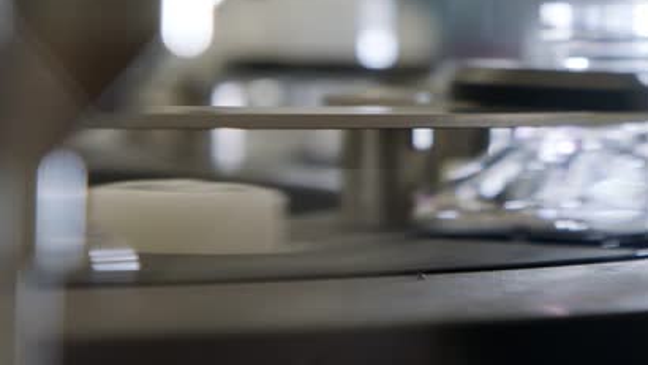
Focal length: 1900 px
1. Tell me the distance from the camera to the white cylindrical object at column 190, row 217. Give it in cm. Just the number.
45.5
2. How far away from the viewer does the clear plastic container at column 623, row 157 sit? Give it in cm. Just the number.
49.5
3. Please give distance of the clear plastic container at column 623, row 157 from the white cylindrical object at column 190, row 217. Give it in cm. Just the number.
11.5
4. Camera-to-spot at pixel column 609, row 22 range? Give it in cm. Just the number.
57.3
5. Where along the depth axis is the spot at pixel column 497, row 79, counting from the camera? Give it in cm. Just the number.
51.2
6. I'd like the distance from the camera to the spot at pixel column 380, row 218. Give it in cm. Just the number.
51.3
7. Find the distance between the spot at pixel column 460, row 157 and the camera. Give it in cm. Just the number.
50.7
